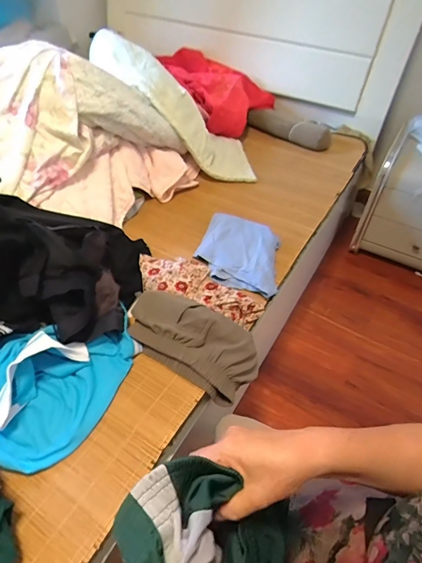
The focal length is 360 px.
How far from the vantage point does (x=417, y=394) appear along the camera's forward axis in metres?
1.241

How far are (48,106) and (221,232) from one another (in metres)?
0.553

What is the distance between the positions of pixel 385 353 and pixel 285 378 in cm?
42.1

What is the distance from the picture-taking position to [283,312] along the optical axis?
5.664ft

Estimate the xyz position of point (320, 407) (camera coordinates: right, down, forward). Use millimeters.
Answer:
(371, 427, 1209)

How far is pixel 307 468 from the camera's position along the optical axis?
1.110ft

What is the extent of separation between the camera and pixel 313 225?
117.6 centimetres

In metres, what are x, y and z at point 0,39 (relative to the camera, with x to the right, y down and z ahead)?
(-0.826, -0.949, 1.405)

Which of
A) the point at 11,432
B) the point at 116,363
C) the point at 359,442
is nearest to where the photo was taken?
the point at 359,442

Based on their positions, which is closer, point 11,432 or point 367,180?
point 11,432

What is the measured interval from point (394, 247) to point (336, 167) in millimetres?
434

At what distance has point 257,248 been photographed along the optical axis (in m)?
1.011

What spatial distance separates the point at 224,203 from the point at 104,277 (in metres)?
0.593

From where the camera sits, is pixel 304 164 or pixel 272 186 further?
pixel 304 164

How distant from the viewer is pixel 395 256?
160.8 centimetres

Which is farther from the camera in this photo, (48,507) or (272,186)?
(272,186)

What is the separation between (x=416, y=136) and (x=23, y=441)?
1.815m

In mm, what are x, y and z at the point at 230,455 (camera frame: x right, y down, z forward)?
(19, 169, 347)

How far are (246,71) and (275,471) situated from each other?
6.972 feet

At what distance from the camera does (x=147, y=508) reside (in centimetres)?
28.7

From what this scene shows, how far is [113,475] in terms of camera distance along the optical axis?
64.9 cm

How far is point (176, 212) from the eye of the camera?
1.182 metres

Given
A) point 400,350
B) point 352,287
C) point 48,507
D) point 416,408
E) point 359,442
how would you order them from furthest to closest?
point 352,287, point 400,350, point 416,408, point 48,507, point 359,442
